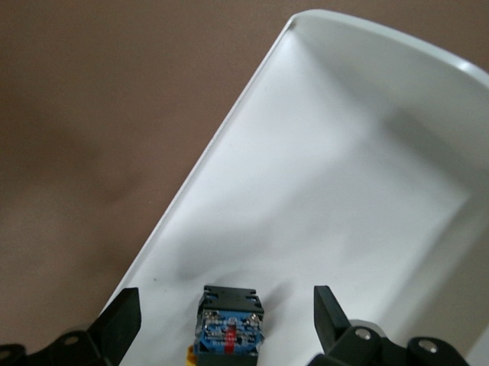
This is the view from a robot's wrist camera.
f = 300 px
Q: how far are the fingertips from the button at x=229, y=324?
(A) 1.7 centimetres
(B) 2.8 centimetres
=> A
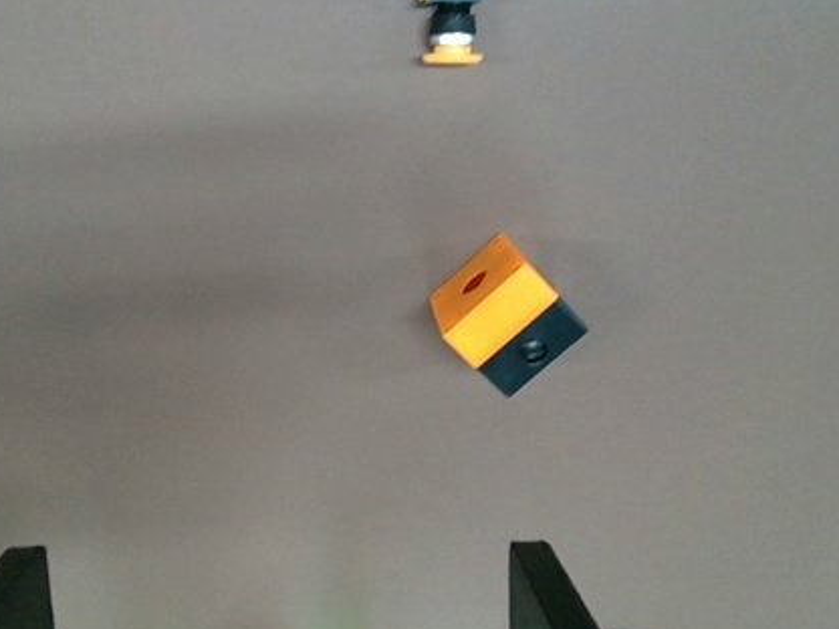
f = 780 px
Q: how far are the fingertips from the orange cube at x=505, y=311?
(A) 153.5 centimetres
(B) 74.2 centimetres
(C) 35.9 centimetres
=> C
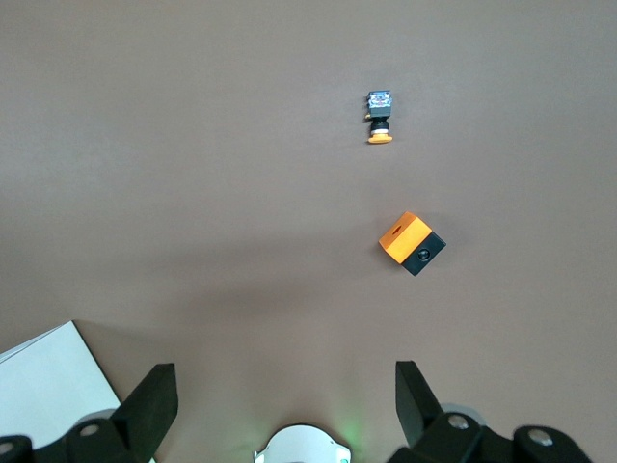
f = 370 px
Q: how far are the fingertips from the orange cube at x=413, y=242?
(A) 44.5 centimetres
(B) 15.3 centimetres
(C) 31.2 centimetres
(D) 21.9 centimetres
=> A
